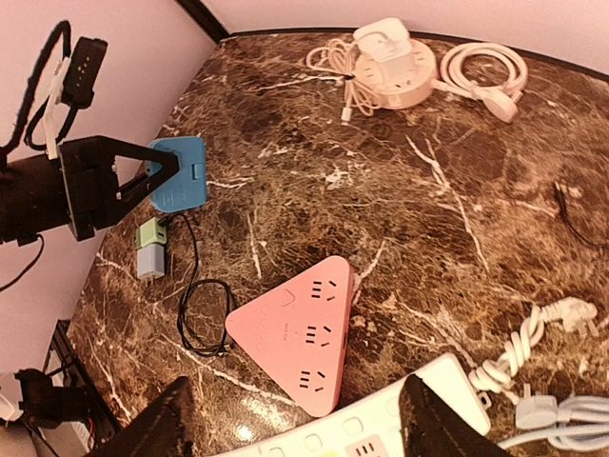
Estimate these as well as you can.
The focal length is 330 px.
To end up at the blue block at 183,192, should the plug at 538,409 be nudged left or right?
left
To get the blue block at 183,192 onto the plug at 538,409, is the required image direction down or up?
down
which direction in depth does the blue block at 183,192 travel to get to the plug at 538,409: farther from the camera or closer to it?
closer
